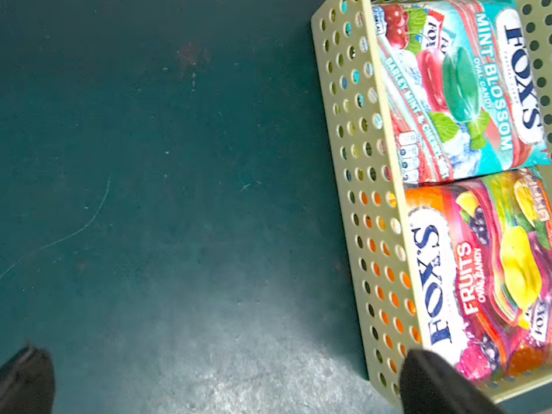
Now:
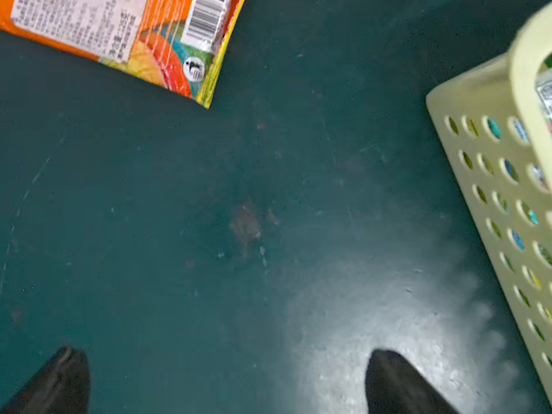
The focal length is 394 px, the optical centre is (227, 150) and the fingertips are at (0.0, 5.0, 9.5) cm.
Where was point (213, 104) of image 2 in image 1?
out of view
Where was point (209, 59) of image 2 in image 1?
out of view
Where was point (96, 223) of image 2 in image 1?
[79, 14]
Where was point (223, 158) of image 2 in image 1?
[183, 6]
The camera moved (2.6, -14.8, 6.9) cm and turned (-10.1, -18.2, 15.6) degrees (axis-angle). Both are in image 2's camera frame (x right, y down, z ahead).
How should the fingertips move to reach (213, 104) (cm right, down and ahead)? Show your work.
Match in image 1: out of view, so can't triangulate
Estimated depth ≈ 19.0 cm
Right of the camera = (x - centre x) * depth / focal length = (213 - 227) * 19.0 / 394 = -0.7 cm
Down from the camera = (y - centre y) * depth / focal length = (104 - 150) * 19.0 / 394 = -2.2 cm
Offset = (right, down, depth) - fingertips = (-0.7, -2.2, 19.0) - (0.0, 5.0, 9.5) = (-0.7, -7.2, 9.5) cm
Between the fingers? no
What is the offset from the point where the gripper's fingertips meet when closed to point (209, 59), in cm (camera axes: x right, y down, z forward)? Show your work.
Match in image 1: out of view, so can't triangulate
Estimated depth ≈ 17.6 cm
Right of the camera ≈ -0.8 cm
Down from the camera ≈ -3.8 cm
Offset = (right, down, depth) - fingertips = (-0.8, -3.8, 17.6) - (0.0, 5.0, 9.5) = (-0.8, -8.8, 8.1) cm
Between the fingers? no
